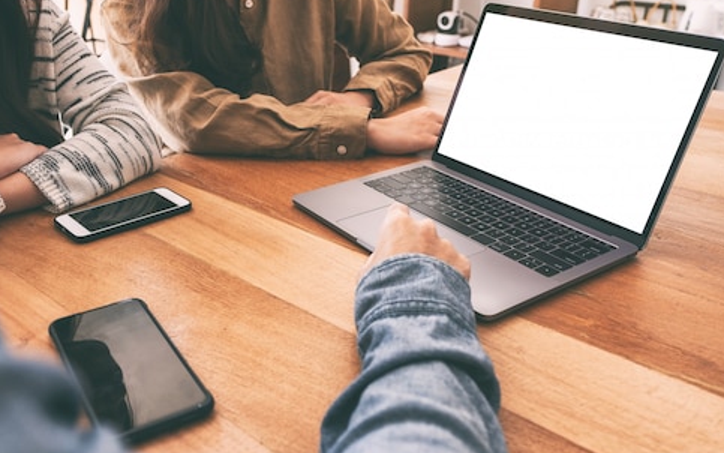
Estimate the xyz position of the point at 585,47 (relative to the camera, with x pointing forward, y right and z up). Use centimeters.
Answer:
(83, 29, 23)

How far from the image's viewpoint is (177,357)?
0.55 meters

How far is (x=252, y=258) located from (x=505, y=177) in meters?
0.37

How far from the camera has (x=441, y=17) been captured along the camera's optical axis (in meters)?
2.98

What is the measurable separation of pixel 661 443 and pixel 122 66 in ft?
3.60

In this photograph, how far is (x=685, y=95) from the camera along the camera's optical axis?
2.40 feet

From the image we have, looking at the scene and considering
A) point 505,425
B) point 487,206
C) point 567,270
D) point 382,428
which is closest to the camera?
point 382,428

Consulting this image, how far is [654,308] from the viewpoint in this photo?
0.65 metres

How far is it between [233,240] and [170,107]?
43 centimetres

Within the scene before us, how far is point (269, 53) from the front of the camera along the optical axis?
1390mm

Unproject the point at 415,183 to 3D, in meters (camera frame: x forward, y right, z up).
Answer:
(0.92, 0.08, 0.06)

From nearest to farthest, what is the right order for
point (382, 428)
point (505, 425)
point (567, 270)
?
1. point (382, 428)
2. point (505, 425)
3. point (567, 270)

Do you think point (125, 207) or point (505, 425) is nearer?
point (505, 425)

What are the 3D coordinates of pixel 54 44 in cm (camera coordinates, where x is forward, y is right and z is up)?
(108, -53, 31)

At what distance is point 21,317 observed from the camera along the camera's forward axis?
61cm

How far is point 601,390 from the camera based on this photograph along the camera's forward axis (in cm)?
53

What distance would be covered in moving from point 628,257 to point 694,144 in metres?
0.47

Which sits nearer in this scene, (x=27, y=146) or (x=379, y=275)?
(x=379, y=275)

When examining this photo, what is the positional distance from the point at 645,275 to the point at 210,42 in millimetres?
911

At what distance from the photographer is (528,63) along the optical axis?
90 centimetres

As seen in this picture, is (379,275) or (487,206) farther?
(487,206)

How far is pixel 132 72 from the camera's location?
3.91 ft

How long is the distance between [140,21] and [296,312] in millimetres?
785
